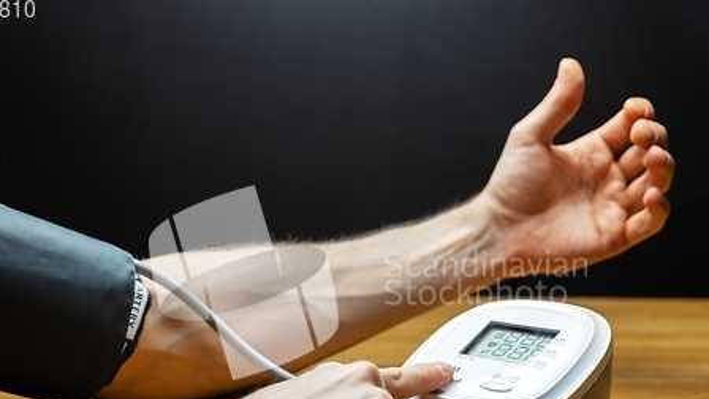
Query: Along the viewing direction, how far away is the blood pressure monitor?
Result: 30.0 in, roughly.
